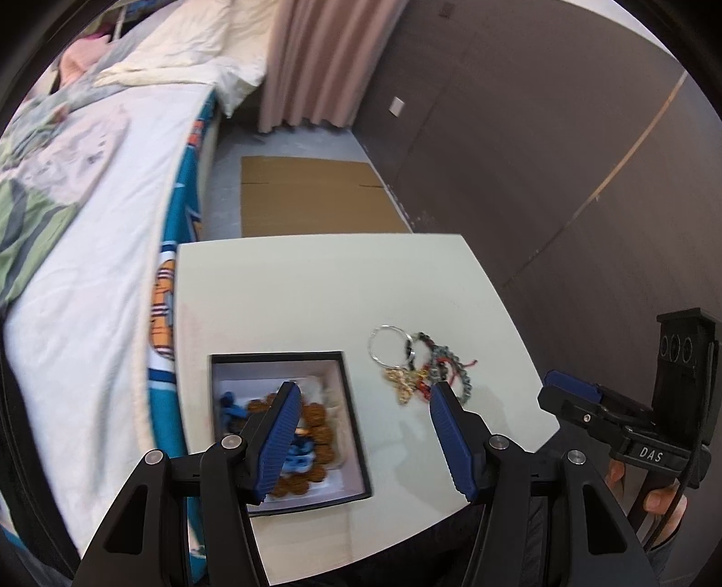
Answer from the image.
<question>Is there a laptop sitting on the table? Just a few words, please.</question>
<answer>No, there's no laptop.</answer>
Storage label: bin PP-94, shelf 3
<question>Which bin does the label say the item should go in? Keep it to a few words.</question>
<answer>Bin PP-94</answer>
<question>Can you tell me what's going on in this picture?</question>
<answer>Black grippers with blue pads reach over a pale table holding an open box of small items and a little pile of jewelry, with a bed alongside and a dark wall on the other side.</answer>
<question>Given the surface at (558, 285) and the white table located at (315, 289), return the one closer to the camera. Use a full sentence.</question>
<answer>Of the surface at (558, 285) and the white table located at (315, 289), the camera is closer to the white table located at (315, 289).</answer>
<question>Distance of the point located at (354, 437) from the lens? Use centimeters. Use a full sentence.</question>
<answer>From the viewpoint of this photo, the point located at (354, 437) is 18.5 centimetres away.</answer>
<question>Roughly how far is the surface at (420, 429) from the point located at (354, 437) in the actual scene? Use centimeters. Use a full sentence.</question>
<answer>Measured in 3D, the distance from the surface at (420, 429) to the point located at (354, 437) is 10.2 centimetres.</answer>
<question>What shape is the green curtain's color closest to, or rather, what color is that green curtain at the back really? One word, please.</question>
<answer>Pink</answer>
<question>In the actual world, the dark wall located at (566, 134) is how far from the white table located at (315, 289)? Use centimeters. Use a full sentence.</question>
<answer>A straight line from the dark wall located at (566, 134) to the white table located at (315, 289) would be 76.5 centimetres long.</answer>
